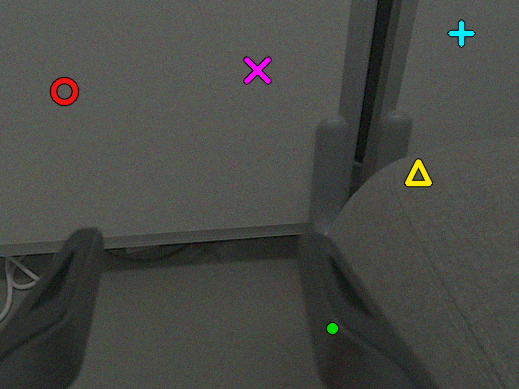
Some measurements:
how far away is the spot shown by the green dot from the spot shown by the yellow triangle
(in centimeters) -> 26.9 cm.
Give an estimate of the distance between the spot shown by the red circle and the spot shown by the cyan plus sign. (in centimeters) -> 46.0 cm.
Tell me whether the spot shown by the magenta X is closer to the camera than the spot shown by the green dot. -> No.
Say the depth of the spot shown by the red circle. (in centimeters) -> 55.9 cm.
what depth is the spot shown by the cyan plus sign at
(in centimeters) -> 60.0 cm.
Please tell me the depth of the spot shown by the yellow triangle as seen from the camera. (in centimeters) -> 33.4 cm.
